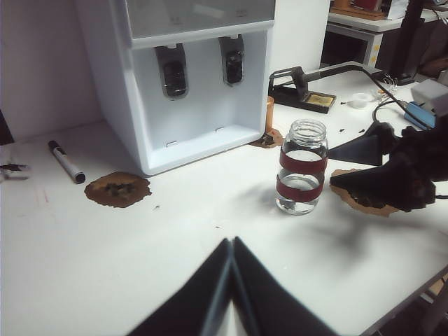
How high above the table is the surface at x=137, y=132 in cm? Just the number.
8.7

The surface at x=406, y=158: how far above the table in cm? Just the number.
13.2

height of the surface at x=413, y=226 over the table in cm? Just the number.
0.0

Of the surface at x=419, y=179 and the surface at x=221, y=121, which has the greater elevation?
surface at x=419, y=179

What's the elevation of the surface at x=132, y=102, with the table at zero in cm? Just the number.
13.5

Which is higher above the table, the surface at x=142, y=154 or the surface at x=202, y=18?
surface at x=202, y=18

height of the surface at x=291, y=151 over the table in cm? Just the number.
10.4

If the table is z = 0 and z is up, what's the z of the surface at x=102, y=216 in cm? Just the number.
0.0

